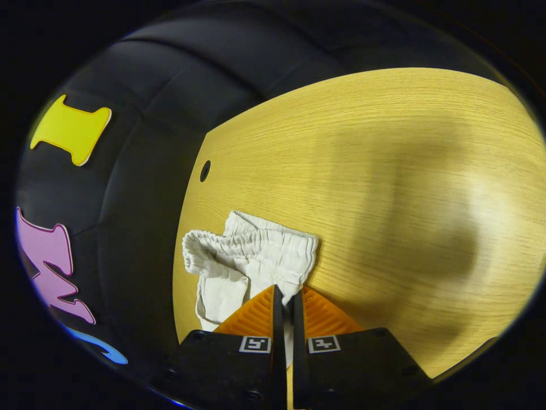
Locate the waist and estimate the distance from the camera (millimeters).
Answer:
[250, 248], 167 millimeters

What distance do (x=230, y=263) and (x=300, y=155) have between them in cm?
14.7

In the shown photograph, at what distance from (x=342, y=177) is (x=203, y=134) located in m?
0.563

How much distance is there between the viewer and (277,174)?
191 millimetres

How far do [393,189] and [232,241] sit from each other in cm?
15.1

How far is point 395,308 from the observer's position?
0.077m

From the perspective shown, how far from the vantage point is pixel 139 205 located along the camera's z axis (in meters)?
0.397

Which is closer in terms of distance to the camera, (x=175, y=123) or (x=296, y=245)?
(x=296, y=245)

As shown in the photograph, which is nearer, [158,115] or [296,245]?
[296,245]

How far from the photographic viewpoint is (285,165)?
18.5 centimetres

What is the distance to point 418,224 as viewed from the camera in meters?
0.083

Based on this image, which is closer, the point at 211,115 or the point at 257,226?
the point at 257,226

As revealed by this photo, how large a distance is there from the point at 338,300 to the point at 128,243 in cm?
51.1

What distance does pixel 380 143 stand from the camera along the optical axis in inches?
4.42

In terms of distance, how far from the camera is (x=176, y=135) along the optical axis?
1.533ft

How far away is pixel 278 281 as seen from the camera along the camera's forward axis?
13.7 cm

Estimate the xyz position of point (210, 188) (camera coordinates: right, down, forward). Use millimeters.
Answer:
(-119, -36, 329)

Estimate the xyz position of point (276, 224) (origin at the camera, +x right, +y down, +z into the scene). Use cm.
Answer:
(0.3, 2.0, 16.5)
